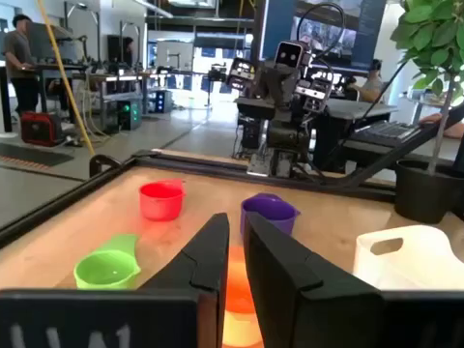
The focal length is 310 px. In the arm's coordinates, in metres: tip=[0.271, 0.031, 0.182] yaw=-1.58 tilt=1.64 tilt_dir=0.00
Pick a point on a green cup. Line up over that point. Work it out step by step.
Green cup: pixel (105, 271)
Where the gripper would land: below the image
Offset right in the image ≈ -0.120 m
Offset up in the image ≈ 0.225 m
Image right, in the arm's axes = (cos(yaw), sin(yaw)) = (cos(-1.58), sin(-1.58)) = (-0.009, -1.000)
Image up, in the arm's axes = (-sin(yaw), cos(yaw)) = (1.000, -0.009)
Move = offset right × image right + offset up × image up = -0.120 × (-0.009, -1.000) + 0.225 × (1.000, -0.009) = (0.226, 0.118) m
Target = tip + move = (0.271, 0.031) + (0.226, 0.118) = (0.497, 0.149) m
Distance to move = √(0.226² + 0.118²) = 0.255 m
Lined up before moving (within 0.02 m)? 0.255 ≥ 0.02, so no
